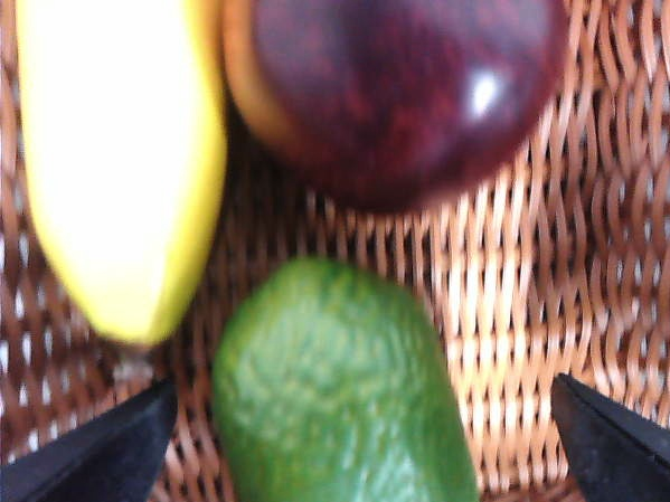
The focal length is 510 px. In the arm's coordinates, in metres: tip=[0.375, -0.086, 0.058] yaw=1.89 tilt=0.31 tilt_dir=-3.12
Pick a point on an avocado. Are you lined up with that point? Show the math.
Avocado: pixel (341, 408)
Going straight down, the gripper lands at: (370, 390)
Gap right in the picture: about -0.008 m
Gap up in the picture: about 0.005 m, after correcting for the viewing angle (in raw pixels, the point is below the landing spot)
Picture right, in the arm's axes = (cos(yaw), sin(yaw)) = (cos(1.89), sin(1.89)) = (-0.314, 0.949)
Picture up, in the arm's axes = (-sin(yaw), cos(yaw)) = (-0.949, -0.314)
Move = gap right * picture right + gap up * picture up = -0.008 * (-0.314, 0.949) + 0.005 * (-0.949, -0.314) = (-0.002, -0.009) m
Goal = tip + move = (0.375, -0.086) + (-0.002, -0.009) = (0.373, -0.095) m
Length of the move = sqrt((-0.002)^2 + (-0.009)^2) = 0.009 m
Lined up (within 0.02 m)? 0.009 < 0.02, so yes
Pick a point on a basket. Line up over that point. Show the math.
Basket: pixel (582, 280)
Going straight down, the gripper lands at: (370, 390)
Gap right in the picture: about 0.067 m
Gap up in the picture: about 0.024 m
Picture right, in the arm's axes = (cos(yaw), sin(yaw)) = (cos(1.89), sin(1.89)) = (-0.314, 0.949)
Picture up, in the arm's axes = (-sin(yaw), cos(yaw)) = (-0.949, -0.314)
Move = gap right * picture right + gap up * picture up = 0.067 * (-0.314, 0.949) + 0.024 * (-0.949, -0.314) = (-0.044, 0.056) m
Goal = tip + move = (0.375, -0.086) + (-0.044, 0.056) = (0.331, -0.030) m
Length of the move = sqrt((-0.044)^2 + 0.056^2) = 0.071 m
Lined up before the move (within 0.02 m)? 0.071 >= 0.02, so no
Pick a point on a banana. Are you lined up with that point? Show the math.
Banana: pixel (118, 157)
Going straight down, the gripper lands at: (370, 390)
Gap right in the picture: about -0.051 m
Gap up in the picture: about 0.054 m
Picture right, in the arm's axes = (cos(yaw), sin(yaw)) = (cos(1.89), sin(1.89)) = (-0.314, 0.949)
Picture up, in the arm's axes = (-sin(yaw), cos(yaw)) = (-0.949, -0.314)
Move = gap right * picture right + gap up * picture up = -0.051 * (-0.314, 0.949) + 0.054 * (-0.949, -0.314) = (-0.035, -0.065) m
Goal = tip + move = (0.375, -0.086) + (-0.035, -0.065) = (0.340, -0.151) m
Length of the move = sqrt((-0.035)^2 + (-0.065)^2) = 0.074 m
Lined up (within 0.02 m)? 0.074 >= 0.02, so no
